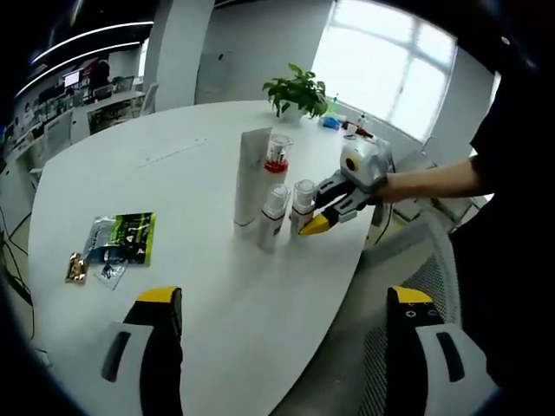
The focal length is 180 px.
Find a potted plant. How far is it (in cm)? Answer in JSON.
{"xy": [296, 97], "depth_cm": 87.4}
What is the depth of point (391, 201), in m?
0.31
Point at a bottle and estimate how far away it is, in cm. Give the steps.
Location: (274, 208)
Opposite edges: (261, 214), (282, 220)
Size in the image = sqrt((282 - 261)^2 + (220 - 214)^2) = 22 px
Actual size: about 3.1 cm
Depth = focal length * actual size / size in the image = 180 * 3.1 / 22 = 25.4 cm
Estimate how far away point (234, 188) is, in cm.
42.1
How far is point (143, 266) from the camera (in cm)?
22.0
